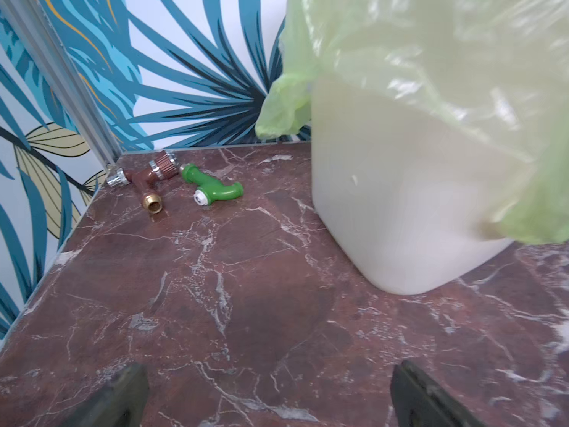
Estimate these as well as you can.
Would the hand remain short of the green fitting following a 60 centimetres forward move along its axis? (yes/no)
No

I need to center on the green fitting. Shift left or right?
Left

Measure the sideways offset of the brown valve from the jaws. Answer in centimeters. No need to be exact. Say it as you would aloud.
Eighteen centimetres to the left

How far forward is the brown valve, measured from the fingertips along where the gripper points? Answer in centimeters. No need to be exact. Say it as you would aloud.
Thirty-one centimetres

